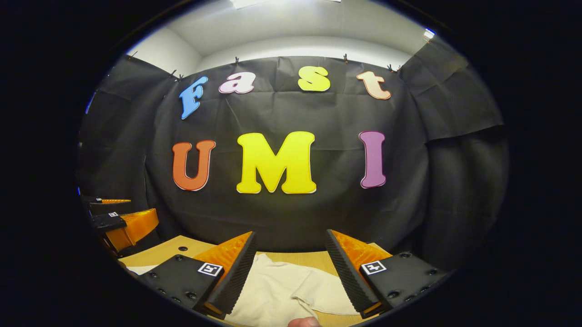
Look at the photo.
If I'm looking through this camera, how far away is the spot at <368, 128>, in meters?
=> 0.646 m
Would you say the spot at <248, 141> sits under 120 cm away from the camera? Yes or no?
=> yes
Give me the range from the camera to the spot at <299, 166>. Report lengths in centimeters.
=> 63.4 cm
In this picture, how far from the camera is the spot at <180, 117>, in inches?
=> 27.7 in
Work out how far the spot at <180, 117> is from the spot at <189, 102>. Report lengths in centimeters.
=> 13.4 cm
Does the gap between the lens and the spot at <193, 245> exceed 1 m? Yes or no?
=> no
